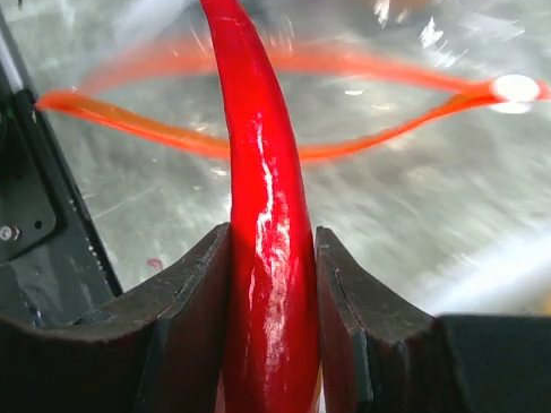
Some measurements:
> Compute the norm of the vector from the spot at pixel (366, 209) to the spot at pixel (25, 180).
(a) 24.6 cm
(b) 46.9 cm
(a) 24.6 cm
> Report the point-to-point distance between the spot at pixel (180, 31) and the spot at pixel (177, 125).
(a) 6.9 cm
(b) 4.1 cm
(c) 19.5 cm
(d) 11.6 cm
(a) 6.9 cm
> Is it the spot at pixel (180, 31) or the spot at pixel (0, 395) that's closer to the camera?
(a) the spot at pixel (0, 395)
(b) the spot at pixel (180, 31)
(a) the spot at pixel (0, 395)
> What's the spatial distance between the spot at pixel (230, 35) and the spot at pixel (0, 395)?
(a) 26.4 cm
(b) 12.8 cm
(b) 12.8 cm
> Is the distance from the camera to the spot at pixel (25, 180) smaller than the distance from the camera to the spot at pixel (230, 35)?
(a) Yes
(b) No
(b) No
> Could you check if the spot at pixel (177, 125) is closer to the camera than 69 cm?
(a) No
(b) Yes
(b) Yes
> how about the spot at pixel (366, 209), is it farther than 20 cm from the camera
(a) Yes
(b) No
(a) Yes
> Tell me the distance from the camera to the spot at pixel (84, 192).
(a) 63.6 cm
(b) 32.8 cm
(b) 32.8 cm
